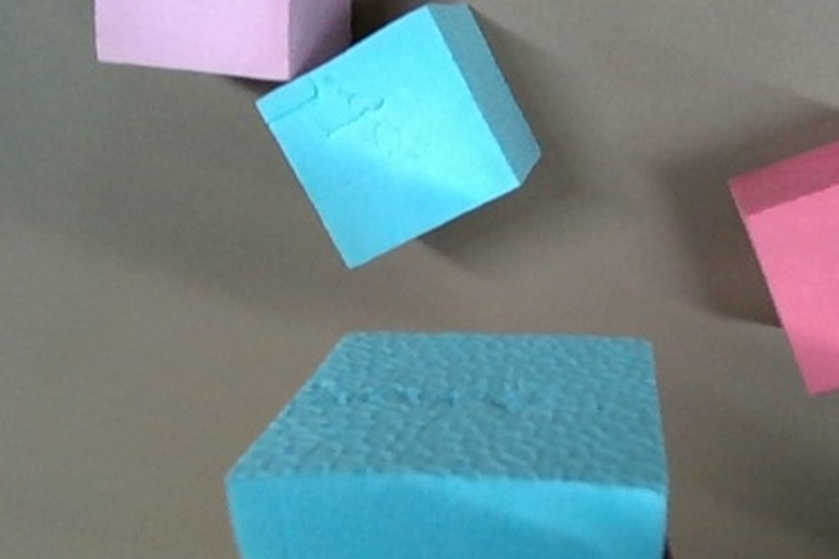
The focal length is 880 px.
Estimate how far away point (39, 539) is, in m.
0.39
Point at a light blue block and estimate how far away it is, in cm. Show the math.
Pixel: (403, 134)
Opposite edges: (357, 45), (445, 221)
Apparent size = sqrt((445 - 357)^2 + (221 - 45)^2) = 197 px
True size: about 5.7 cm
Depth = focal length * true size / apparent size = 880 * 5.7 / 197 = 25.5 cm
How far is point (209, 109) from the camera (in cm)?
32.9
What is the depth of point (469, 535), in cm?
11.5
